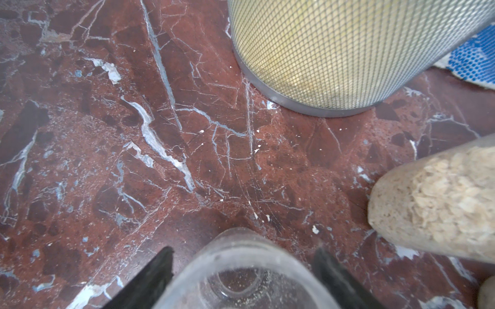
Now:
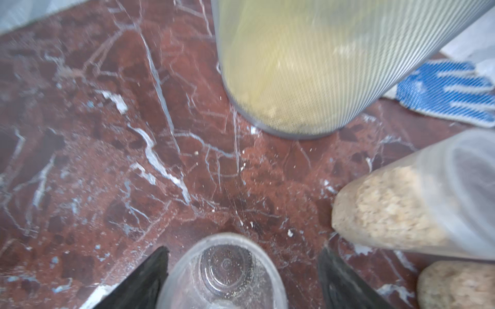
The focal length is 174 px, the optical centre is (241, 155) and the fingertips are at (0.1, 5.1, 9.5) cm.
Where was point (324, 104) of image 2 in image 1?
[364, 70]
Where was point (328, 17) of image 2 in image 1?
out of view
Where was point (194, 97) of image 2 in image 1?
[199, 65]
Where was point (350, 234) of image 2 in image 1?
[397, 235]
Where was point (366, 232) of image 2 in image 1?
[426, 234]
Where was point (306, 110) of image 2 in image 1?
[340, 76]
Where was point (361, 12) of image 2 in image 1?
out of view
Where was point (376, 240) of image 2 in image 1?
[441, 245]
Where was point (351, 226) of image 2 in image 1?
[401, 225]
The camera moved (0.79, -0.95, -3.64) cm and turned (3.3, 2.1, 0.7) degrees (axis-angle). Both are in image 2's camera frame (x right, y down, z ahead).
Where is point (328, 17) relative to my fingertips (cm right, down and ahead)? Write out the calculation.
Same point in image 1: out of view, so can't triangulate
Estimated depth ≈ 9.9 cm
Right of the camera ≈ 4.9 cm
Down from the camera ≈ -7.3 cm
From the fingertips = (right, down, depth) - fingertips = (4.9, -7.3, 9.9) - (0.1, 5.1, 9.5) = (4.8, -12.4, 0.4) cm
Is that point where the fingertips would close? no
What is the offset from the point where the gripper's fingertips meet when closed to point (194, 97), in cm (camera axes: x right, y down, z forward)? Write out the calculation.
Same point in image 1: (199, 65)
Lens distortion: small, but non-square pixels can throw off triangulation
Estimated depth ≈ 24.4 cm
Right of the camera ≈ -6.6 cm
Down from the camera ≈ -7.6 cm
From the fingertips = (right, down, depth) - fingertips = (-6.6, -7.6, 24.4) - (0.1, 5.1, 9.5) = (-6.7, -12.7, 14.9) cm
Is that point where the fingertips would close? no
